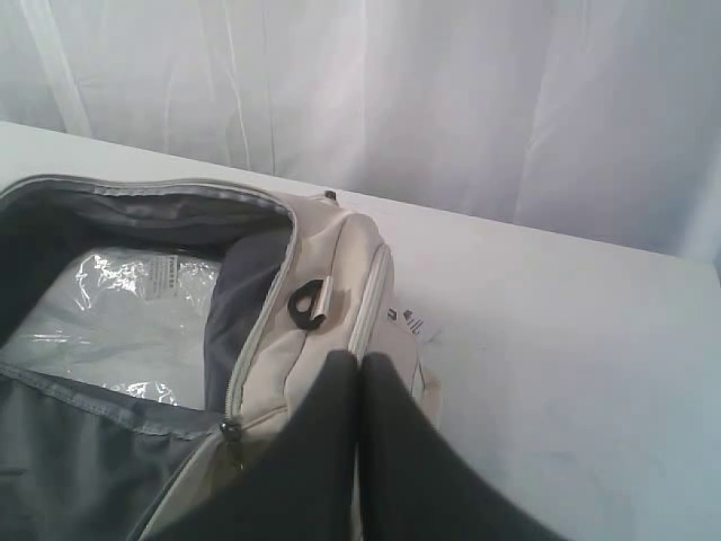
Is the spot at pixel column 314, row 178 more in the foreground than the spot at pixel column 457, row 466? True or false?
False
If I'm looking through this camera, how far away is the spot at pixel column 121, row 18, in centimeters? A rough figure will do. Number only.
86
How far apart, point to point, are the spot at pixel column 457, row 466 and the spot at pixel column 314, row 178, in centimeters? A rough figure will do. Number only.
87
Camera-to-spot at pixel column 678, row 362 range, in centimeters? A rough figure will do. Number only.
59
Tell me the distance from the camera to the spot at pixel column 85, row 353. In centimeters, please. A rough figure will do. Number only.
53
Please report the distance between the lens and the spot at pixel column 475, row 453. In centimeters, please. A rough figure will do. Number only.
51
